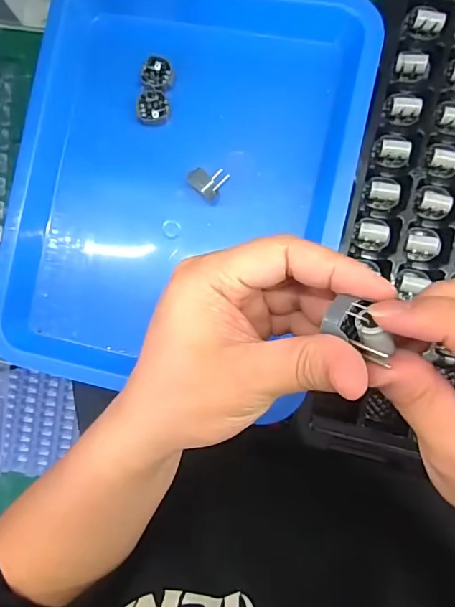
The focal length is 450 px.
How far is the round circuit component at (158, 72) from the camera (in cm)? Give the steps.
Edges: (156, 55), (156, 88)
Actual size: about 2.7 cm
Apparent size = 88 - 55 = 33 px
Depth = focal length * actual size / apparent size = 450 * 2.7 / 33 = 36.8 cm
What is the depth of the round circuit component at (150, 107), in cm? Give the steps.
Edges: (152, 89), (152, 125)
Actual size: about 3.0 cm
Apparent size = 125 - 89 = 36 px
Depth = focal length * actual size / apparent size = 450 * 3.0 / 36 = 37.5 cm
